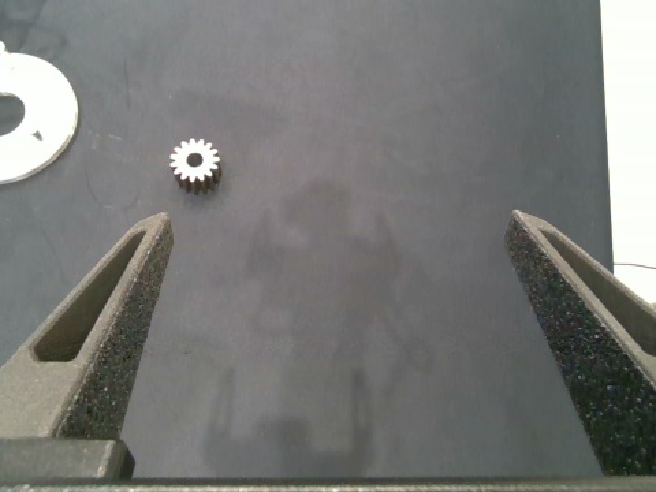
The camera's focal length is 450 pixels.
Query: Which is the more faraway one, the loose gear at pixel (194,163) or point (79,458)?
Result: loose gear at pixel (194,163)
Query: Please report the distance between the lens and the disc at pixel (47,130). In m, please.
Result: 0.387
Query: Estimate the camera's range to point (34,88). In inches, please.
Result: 15.7
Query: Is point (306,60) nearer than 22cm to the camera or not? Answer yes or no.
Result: no
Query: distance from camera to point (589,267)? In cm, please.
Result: 10.2
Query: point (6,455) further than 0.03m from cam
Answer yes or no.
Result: yes
